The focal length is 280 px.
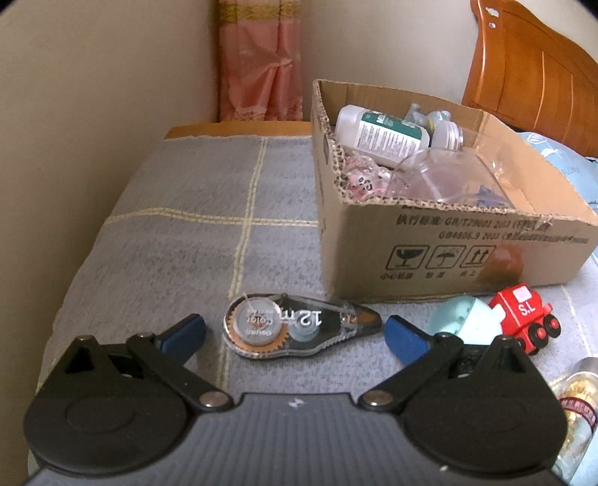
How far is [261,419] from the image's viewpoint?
5.3cm

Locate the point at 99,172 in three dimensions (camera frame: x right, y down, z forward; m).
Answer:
(-0.233, -0.092, 0.259)

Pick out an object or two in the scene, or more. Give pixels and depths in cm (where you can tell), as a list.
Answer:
- cardboard box (448, 239): 12.6 cm
- red toy train (523, 317): 12.8 cm
- mint earbud case (464, 317): 13.7 cm
- clear correction tape dispenser (299, 325)
- white bottle (381, 134): 21.7 cm
- wooden headboard (531, 74)

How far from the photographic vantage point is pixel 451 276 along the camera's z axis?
0.15m

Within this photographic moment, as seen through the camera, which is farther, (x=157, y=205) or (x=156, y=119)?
(x=156, y=119)

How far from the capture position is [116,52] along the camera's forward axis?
22.9 cm

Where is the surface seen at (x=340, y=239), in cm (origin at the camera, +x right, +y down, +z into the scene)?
(2.0, -0.5, 12.6)

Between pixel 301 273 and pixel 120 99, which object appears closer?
pixel 301 273

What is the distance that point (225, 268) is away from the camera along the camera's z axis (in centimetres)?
17.9

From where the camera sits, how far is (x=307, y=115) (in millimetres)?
1050

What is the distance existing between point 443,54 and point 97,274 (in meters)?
1.28

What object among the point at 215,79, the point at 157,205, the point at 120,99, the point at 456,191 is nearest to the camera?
the point at 456,191

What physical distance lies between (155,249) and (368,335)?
0.15 metres

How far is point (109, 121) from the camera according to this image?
0.854ft

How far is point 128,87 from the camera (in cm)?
28.2

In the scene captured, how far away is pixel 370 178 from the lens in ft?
0.58

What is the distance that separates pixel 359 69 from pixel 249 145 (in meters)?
0.90

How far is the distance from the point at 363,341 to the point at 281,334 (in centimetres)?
4.8
